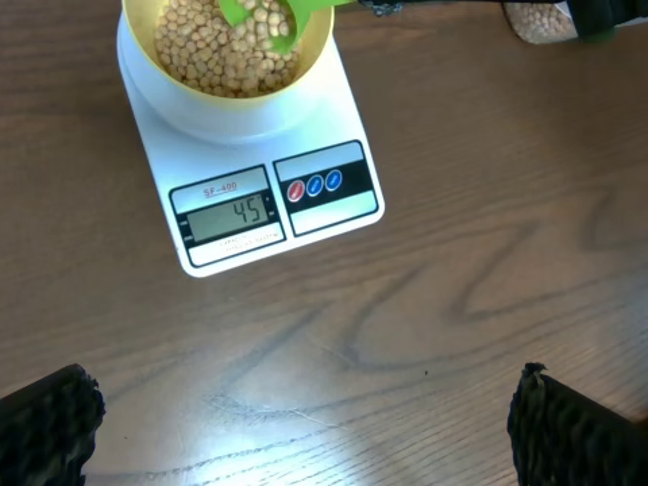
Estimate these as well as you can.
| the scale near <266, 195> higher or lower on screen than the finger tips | Higher |
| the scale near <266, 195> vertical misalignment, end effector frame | Down 33 millimetres |
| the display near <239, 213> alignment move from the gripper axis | Left 48 millimetres / down 43 millimetres |
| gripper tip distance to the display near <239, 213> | 221 millimetres |
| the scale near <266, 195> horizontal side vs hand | Left |
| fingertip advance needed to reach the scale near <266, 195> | 220 millimetres |
